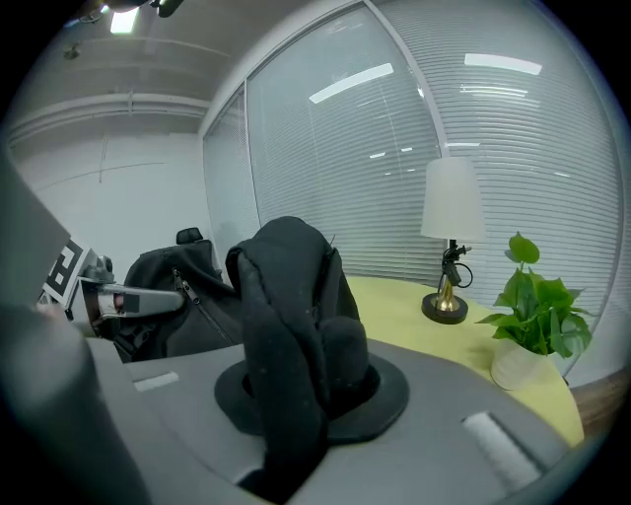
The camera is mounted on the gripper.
Pixel 406,250 lies at roughly 21.9 inches from the camera.
The distance from the camera to pixel 404,319 is 13.8 inches.
In this image, the depth of pixel 335,202 is roughly 26.9 inches.
Of the two, pixel 365,273 and pixel 441,212, the farther is pixel 365,273.
The distance separating pixel 404,319 and pixel 441,212 is roughly 11.2 inches.
distance from pixel 406,250 to pixel 335,202 is roughly 15.0 inches
Measured from the camera, pixel 340,171 is 24.7 inches away.
The depth of pixel 364,185 is 23.2 inches.
